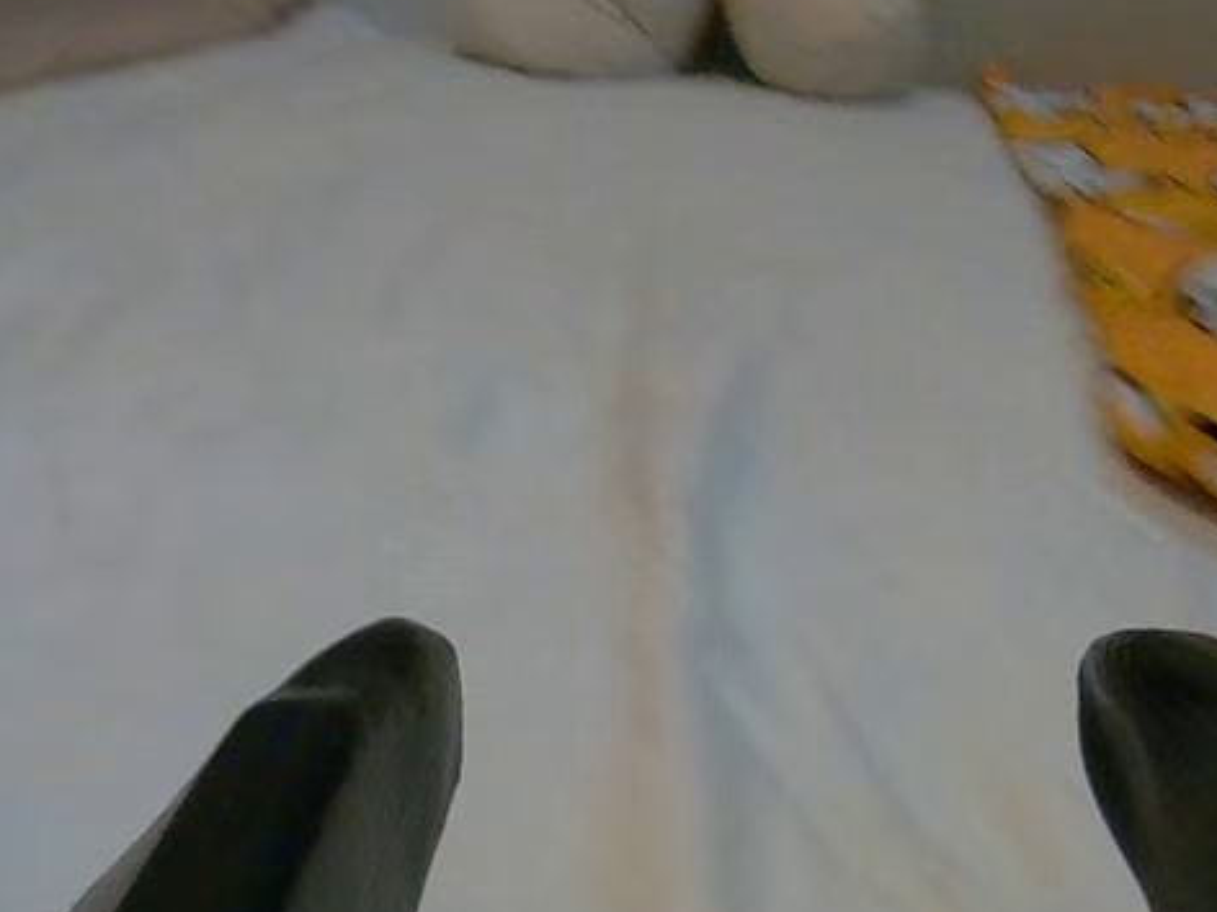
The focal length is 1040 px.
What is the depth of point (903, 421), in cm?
44.9
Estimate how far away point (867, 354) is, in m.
0.50
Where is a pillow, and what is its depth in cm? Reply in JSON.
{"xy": [828, 29], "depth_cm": 95.2}
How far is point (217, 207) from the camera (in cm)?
60.4
